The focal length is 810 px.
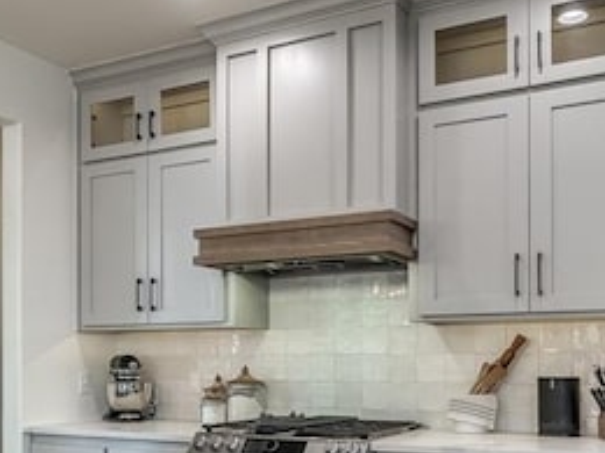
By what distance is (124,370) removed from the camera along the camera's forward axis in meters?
4.14

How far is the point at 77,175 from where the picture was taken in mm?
4344

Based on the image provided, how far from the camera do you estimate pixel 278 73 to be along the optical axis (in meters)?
3.65

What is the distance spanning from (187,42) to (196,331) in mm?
1432

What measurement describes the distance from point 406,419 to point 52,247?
1.99 meters

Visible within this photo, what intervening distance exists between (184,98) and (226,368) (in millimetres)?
1364

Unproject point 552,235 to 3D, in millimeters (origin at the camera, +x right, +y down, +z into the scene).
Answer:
(950, 46, 3129)

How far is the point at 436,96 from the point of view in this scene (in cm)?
342

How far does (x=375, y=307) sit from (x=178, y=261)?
996 mm

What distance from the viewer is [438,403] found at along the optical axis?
11.7ft

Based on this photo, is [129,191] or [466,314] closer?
[466,314]

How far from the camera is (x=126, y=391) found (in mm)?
4094

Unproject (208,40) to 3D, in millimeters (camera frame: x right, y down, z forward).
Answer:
(-441, -845, 3937)

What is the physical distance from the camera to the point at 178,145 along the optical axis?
4057mm

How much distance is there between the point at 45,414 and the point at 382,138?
7.04ft

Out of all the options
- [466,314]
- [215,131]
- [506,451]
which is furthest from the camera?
[215,131]

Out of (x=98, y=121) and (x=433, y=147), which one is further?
(x=98, y=121)

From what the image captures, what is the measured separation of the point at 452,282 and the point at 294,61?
1.17 meters

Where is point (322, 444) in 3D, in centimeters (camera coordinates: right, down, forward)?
(8, 85, 306)

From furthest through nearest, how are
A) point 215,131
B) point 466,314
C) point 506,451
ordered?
point 215,131
point 466,314
point 506,451

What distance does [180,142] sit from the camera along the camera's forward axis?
4.05m

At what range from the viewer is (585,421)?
3236mm
